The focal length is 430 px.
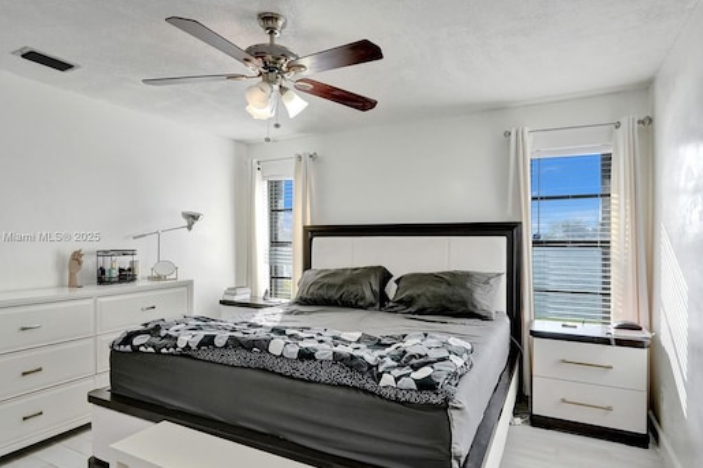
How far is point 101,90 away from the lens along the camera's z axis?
339cm

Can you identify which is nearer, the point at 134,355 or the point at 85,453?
the point at 134,355

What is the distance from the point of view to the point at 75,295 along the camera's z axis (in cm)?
304

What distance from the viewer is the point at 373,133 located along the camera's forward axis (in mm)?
4352

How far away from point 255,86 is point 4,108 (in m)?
2.07

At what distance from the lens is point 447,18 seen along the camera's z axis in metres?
2.24

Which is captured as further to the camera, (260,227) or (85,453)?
(260,227)

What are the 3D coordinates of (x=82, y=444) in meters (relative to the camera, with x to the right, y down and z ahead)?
(-1.81, 1.41, 2.90)

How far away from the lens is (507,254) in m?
3.57

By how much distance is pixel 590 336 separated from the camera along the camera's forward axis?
287 centimetres

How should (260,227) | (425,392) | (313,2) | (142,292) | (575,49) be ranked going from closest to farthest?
(425,392), (313,2), (575,49), (142,292), (260,227)

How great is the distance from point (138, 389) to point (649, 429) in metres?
3.31

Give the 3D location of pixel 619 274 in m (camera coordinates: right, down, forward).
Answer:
(2.05, 0.31, 3.20)

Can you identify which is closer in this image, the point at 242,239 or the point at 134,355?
the point at 134,355

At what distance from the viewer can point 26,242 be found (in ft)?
10.4

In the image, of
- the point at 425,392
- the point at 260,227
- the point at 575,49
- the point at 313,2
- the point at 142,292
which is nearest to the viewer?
the point at 425,392

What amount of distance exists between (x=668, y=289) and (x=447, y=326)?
4.51 ft

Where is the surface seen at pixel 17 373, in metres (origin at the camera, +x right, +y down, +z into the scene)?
(-2.11, 0.88, 2.73)

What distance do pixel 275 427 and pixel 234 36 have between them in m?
2.07

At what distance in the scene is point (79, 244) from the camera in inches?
139

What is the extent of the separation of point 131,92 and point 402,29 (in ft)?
7.46

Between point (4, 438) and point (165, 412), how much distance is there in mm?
1328

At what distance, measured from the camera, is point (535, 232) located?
11.9 feet
